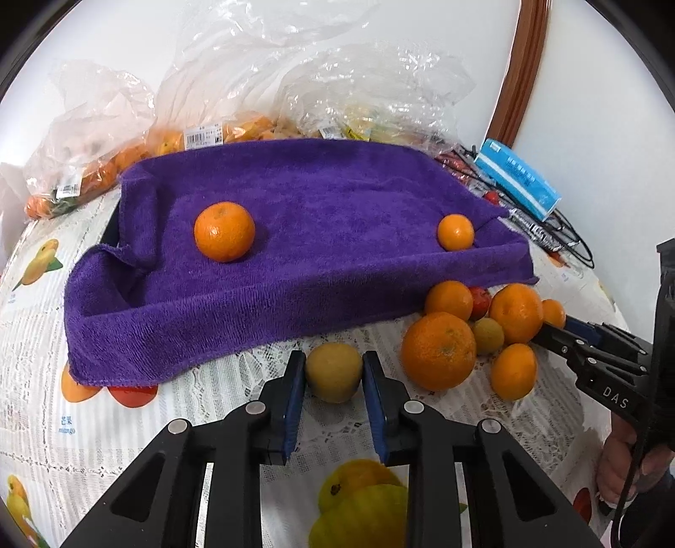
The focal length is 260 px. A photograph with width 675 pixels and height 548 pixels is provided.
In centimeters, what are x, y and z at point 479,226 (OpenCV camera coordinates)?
(14.5, -6.5, 22.1)

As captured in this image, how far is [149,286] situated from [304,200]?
14.7 cm

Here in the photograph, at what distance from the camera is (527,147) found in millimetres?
432

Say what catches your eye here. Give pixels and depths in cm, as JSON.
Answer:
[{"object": "large orange", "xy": [224, 231], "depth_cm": 14.2}, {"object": "small orange", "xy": [456, 232], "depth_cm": 19.1}, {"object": "yellow-green fruit", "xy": [333, 371], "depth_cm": 10.4}, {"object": "purple towel", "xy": [304, 235], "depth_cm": 18.9}]

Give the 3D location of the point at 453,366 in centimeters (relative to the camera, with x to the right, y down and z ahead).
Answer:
(5.8, 3.6, 11.3)

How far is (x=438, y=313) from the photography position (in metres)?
0.13

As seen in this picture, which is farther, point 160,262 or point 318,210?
point 318,210

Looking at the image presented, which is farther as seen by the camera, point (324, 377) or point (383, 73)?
point (383, 73)

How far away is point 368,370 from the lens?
101mm

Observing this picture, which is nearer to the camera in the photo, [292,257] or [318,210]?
[292,257]

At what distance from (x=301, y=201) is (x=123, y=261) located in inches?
6.04

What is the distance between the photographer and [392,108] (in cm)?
25.3

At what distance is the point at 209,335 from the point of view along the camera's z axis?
0.11 meters

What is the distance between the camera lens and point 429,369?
0.379ft

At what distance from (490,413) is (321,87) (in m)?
0.35

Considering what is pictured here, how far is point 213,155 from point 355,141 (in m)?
0.16

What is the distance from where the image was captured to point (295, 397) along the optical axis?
86 mm

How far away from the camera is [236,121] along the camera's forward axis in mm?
255
